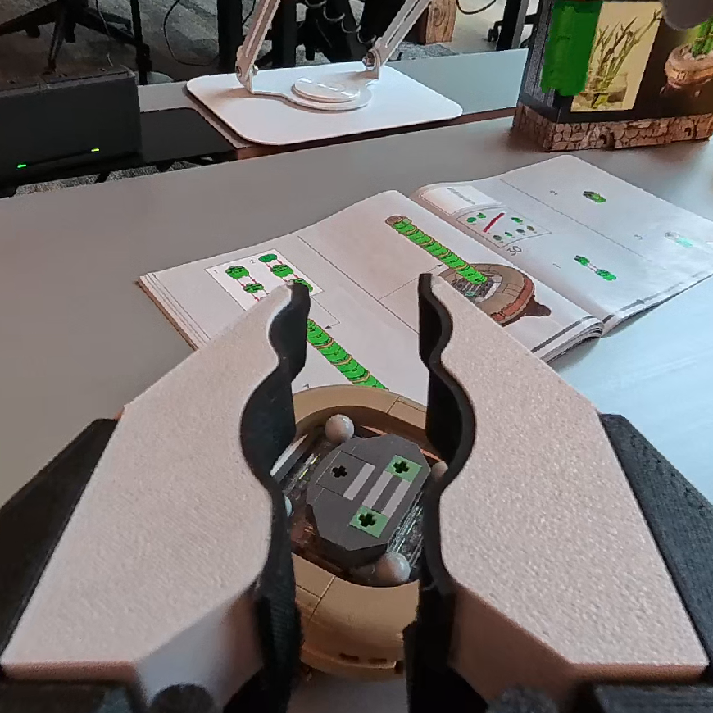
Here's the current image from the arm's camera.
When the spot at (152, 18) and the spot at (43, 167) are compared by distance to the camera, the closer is the spot at (43, 167).
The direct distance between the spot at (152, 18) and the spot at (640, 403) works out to 356 cm.
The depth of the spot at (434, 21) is 325 cm.
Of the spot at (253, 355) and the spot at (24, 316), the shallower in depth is the spot at (253, 355).
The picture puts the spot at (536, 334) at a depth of 35 cm.
